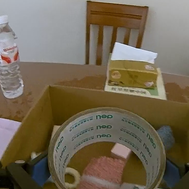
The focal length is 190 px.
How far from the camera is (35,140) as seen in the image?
1.016ft

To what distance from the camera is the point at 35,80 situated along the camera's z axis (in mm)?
575

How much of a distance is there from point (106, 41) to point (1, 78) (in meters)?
0.893

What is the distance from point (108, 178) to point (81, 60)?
45.84 inches

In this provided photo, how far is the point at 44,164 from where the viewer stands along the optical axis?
113 mm

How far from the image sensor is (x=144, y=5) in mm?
1090

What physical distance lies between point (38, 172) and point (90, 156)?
0.258 m

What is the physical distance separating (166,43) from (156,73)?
84.7 cm

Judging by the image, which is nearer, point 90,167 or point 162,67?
point 90,167

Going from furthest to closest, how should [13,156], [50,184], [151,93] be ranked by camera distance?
[151,93], [50,184], [13,156]

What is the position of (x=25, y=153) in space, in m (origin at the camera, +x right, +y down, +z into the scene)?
(-0.109, 0.090, 0.274)

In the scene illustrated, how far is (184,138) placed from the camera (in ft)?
1.169

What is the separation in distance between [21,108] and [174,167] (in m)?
0.436

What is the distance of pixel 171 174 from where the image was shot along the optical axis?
0.100 meters

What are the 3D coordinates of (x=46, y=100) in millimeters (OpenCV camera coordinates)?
(-90, 10, 349)

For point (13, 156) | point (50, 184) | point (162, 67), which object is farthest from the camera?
point (162, 67)

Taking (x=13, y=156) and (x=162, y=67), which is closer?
(x=13, y=156)

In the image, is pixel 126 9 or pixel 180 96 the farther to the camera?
pixel 126 9

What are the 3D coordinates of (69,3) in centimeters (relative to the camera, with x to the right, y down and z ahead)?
(-17.1, -59.7, 115.1)

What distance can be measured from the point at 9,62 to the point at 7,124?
151 mm

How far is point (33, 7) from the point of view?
1185 mm

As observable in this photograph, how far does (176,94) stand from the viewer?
53.5 centimetres

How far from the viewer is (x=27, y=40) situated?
52.57 inches
